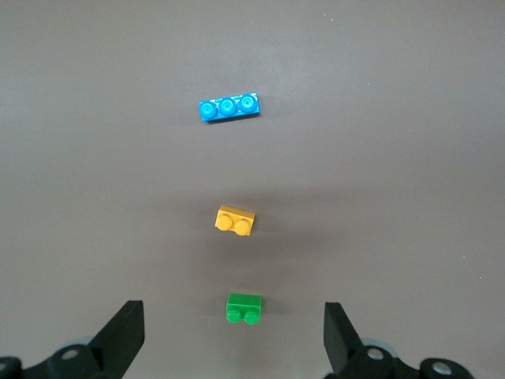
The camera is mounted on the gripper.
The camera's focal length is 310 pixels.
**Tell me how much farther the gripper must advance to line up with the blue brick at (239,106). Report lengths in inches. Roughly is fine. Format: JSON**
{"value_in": 13}

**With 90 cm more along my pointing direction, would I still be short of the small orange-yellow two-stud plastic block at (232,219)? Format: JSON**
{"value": false}

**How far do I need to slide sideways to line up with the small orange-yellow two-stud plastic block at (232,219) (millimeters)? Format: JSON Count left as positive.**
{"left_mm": 28}

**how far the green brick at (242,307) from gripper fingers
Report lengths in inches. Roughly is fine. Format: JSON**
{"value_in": 17}

